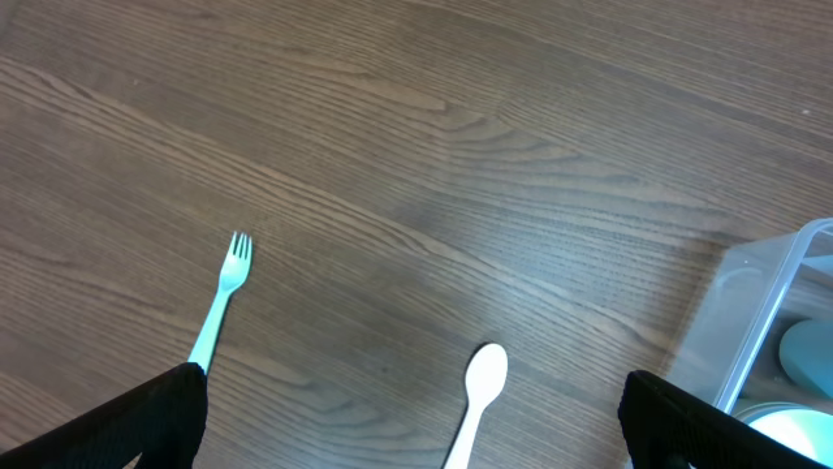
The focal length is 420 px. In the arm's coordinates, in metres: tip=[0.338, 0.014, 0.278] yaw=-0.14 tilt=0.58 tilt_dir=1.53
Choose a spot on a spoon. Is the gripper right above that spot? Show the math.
Spoon: at (487, 370)
Spot straight below the gripper: (436, 311)
Offset right in the picture ~ 0.044 m
Offset up in the picture ~ -0.048 m
Picture right, in the arm's axes = (cos(yaw), sin(yaw)) = (cos(-0.14), sin(-0.14)) = (0.990, -0.140)
Picture up, in the arm's axes = (-sin(yaw), cos(yaw)) = (0.140, 0.990)
Move = offset right * picture right + offset up * picture up = 0.044 * (0.990, -0.140) + (-0.048) * (0.140, 0.990) = (0.037, -0.054) m
Goal = tip + move = (0.338, 0.014) + (0.037, -0.054) = (0.375, -0.040) m
Distance to move = sqrt(0.037**2 + (-0.054)**2) = 0.065 m
Lined up (within 0.02 m)? 0.065 >= 0.02, so no
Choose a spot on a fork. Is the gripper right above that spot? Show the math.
Fork: at (238, 258)
Spot straight below the gripper: (436, 311)
Offset right in the picture ~ -0.182 m
Offset up in the picture ~ 0.045 m
Picture right, in the arm's axes = (cos(yaw), sin(yaw)) = (cos(-0.14), sin(-0.14)) = (0.990, -0.140)
Picture up, in the arm's axes = (-sin(yaw), cos(yaw)) = (0.140, 0.990)
Move = offset right * picture right + offset up * picture up = -0.182 * (0.990, -0.140) + 0.045 * (0.140, 0.990) = (-0.174, 0.070) m
Goal = tip + move = (0.338, 0.014) + (-0.174, 0.070) = (0.164, 0.084) m
Distance to move = sqrt((-0.174)**2 + 0.070**2) = 0.188 m
Lined up (within 0.02 m)? 0.188 >= 0.02, so no
